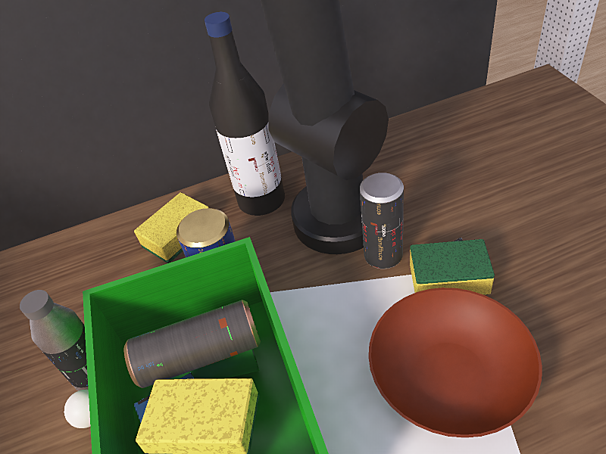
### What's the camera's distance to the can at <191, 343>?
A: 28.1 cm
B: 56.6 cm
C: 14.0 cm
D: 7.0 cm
B

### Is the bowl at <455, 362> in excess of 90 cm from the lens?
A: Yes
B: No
B

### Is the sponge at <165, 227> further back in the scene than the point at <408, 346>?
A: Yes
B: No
A

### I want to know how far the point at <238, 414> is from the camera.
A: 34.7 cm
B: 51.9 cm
B

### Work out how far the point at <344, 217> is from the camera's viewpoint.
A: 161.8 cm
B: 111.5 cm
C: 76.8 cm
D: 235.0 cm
C

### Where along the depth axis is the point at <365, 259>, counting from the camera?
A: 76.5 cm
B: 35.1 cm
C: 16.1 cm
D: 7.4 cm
A

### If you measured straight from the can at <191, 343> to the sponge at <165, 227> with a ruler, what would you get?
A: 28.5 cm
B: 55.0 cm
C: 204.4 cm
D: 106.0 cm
A

